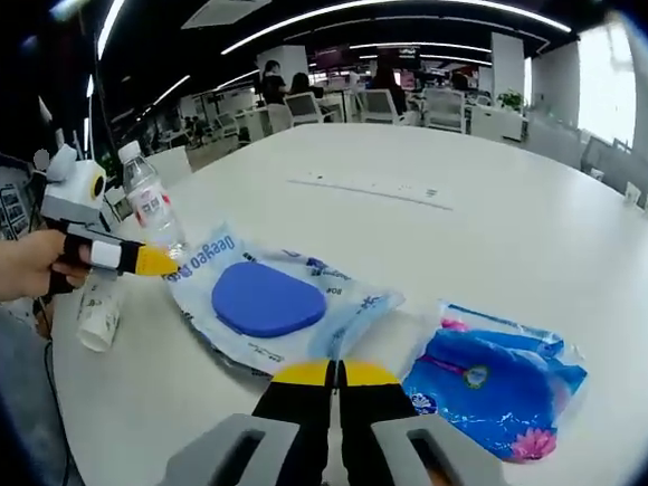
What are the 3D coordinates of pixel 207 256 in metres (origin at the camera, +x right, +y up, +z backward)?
(-0.126, -0.013, -0.233)

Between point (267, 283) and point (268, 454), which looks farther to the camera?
point (267, 283)

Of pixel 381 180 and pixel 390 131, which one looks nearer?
pixel 381 180

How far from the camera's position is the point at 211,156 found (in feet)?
13.035

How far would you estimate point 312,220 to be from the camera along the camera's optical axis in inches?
12.08

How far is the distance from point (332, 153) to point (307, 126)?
0.533 meters

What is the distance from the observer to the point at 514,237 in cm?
22.5

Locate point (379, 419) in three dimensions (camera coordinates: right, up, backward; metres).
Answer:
(0.017, -0.056, -0.059)

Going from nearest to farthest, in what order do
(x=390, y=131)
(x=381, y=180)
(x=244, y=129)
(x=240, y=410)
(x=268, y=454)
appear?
(x=268, y=454), (x=240, y=410), (x=381, y=180), (x=390, y=131), (x=244, y=129)

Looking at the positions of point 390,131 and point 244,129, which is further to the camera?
point 244,129

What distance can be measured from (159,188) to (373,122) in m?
2.576

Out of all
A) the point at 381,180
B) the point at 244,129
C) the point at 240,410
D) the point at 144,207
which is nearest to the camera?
the point at 240,410

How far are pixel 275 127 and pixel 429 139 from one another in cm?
311.4

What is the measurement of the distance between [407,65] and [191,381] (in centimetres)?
343.2

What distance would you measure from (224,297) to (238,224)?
169mm

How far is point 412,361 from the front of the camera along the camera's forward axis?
0.142m

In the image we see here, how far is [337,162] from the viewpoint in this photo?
1.580ft

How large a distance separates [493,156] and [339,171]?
1.377ft

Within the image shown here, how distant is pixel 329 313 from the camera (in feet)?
0.550

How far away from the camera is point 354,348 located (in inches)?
6.31

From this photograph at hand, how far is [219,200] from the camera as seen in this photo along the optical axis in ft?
1.386

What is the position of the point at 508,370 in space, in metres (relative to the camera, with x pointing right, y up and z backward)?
(0.117, -0.079, -0.098)

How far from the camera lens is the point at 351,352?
15.7cm
